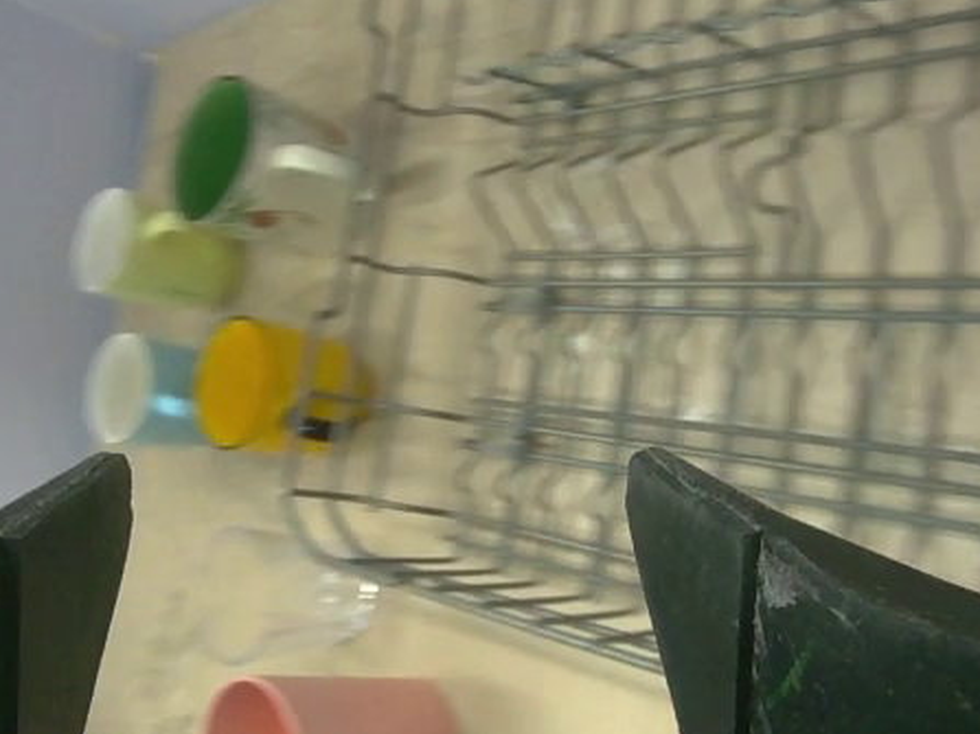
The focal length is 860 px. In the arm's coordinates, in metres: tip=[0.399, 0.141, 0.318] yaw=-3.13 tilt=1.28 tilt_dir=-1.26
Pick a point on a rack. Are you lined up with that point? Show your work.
Rack: at (715, 128)
Where the gripper would land if it went straight down: (898, 544)
Error right in the image ≈ -0.052 m
Error up in the image ≈ 0.214 m
Image right, in the arm's axes = (cos(yaw), sin(yaw)) = (cos(-3.13), sin(-3.13)) = (-1.000, -0.012)
Image up, in the arm's axes = (-sin(yaw), cos(yaw)) = (0.012, -1.000)
Move = error right × image right + error up × image up = -0.052 × (-1.000, -0.012) + 0.214 × (0.012, -1.000) = (0.055, -0.213) m
New position = tip + move = (0.399, 0.141) + (0.055, -0.213) = (0.454, -0.072) m
Distance to move = √(0.055² + (-0.213)²) = 0.220 m
Lined up (within 0.02 m)? 0.220 ≥ 0.02, so no
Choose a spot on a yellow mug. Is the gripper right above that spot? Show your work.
Yellow mug: at (248, 369)
Where the gripper would land if it went straight down: (898, 544)
Error right in the image ≈ -0.335 m
Error up in the image ≈ 0.125 m
Image right, in the arm's axes = (cos(yaw), sin(yaw)) = (cos(-3.13), sin(-3.13)) = (-1.000, -0.012)
Image up, in the arm's axes = (-sin(yaw), cos(yaw)) = (0.012, -1.000)
Move = error right × image right + error up × image up = -0.335 × (-1.000, -0.012) + 0.125 × (0.012, -1.000) = (0.337, -0.121) m
New position = tip + move = (0.399, 0.141) + (0.337, -0.121) = (0.736, 0.020) m
Distance to move = √(0.337² + (-0.121)²) = 0.358 m
Lined up (within 0.02 m)? 0.358 ≥ 0.02, so no
